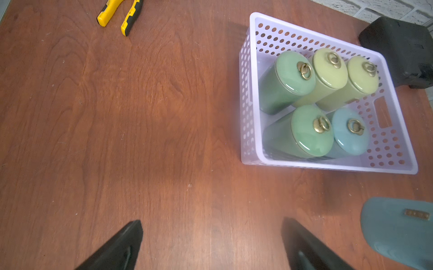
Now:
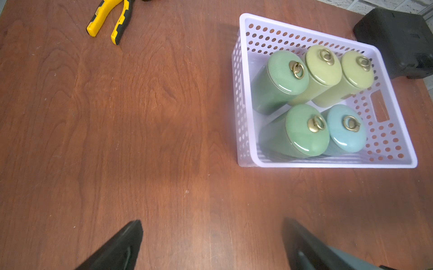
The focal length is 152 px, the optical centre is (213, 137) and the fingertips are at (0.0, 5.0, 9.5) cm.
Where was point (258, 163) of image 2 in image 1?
[263, 159]
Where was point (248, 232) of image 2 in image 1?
[249, 229]
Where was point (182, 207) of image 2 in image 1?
[184, 201]
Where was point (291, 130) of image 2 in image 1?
[296, 130]
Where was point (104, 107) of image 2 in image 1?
[111, 97]
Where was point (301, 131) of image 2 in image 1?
[306, 132]
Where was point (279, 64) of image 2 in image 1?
[287, 64]
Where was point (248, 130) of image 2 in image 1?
[254, 127]
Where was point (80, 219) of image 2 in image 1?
[83, 206]
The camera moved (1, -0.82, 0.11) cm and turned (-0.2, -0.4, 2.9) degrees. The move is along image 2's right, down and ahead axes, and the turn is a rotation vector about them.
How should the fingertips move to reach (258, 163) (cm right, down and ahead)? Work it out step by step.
In image 1: (263, 159)
Lens distortion: small
With the camera's turn undone = (263, 159) rotated by (0.2, 0.4, -2.9) degrees = (265, 156)
Disparity in x = 265 - 258 = 7 px, too small to triangulate
Depth ~ 20.2 cm
Right of the camera ~ 5.9 cm
Down from the camera ~ 3.2 cm
Offset = (right, down, depth) - fingertips = (5.9, 3.2, 20.2) - (0.0, 5.0, 9.5) = (5.9, -1.8, 10.7) cm
Is that point where the fingertips would close? no
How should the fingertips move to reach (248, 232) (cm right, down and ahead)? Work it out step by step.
In image 1: (249, 229)
Lens distortion: small
With the camera's turn undone = (249, 229) rotated by (0.2, 0.4, -2.9) degrees = (255, 226)
Disparity in x = 255 - 248 = 7 px, too small to triangulate
Depth ~ 25.9 cm
Right of the camera ~ 6.0 cm
Down from the camera ~ 15.2 cm
Offset = (right, down, depth) - fingertips = (6.0, 15.2, 25.9) - (0.0, 5.0, 9.5) = (6.0, 10.2, 16.4) cm
Is that point where the fingertips would close? no
